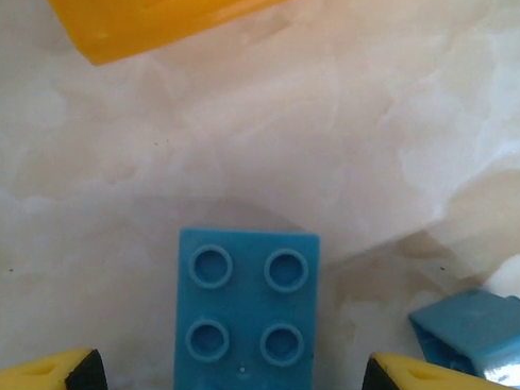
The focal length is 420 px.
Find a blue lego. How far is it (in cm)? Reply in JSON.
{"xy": [247, 284], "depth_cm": 9.2}
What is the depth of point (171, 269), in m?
0.11
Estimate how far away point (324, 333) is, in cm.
11.3
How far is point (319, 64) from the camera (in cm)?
11.0
